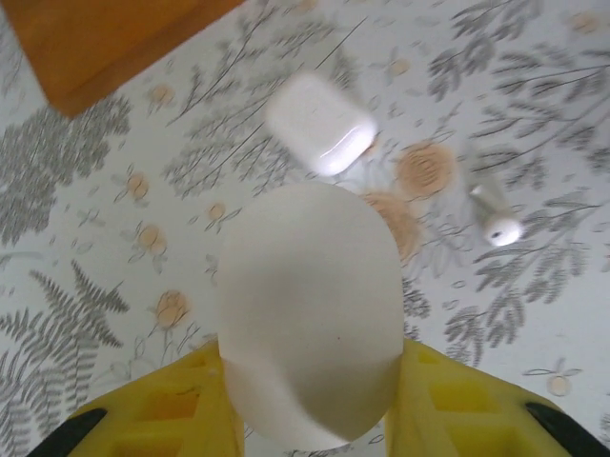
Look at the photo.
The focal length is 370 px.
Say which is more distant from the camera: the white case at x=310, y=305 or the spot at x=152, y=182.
The spot at x=152, y=182
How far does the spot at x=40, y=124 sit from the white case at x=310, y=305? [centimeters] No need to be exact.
26 centimeters
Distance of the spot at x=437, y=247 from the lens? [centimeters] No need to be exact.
18 centimeters
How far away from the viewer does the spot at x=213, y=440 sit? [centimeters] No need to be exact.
6 centimeters
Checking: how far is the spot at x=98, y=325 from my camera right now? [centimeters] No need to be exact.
20 centimeters
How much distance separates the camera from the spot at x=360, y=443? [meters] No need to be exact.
0.17 meters
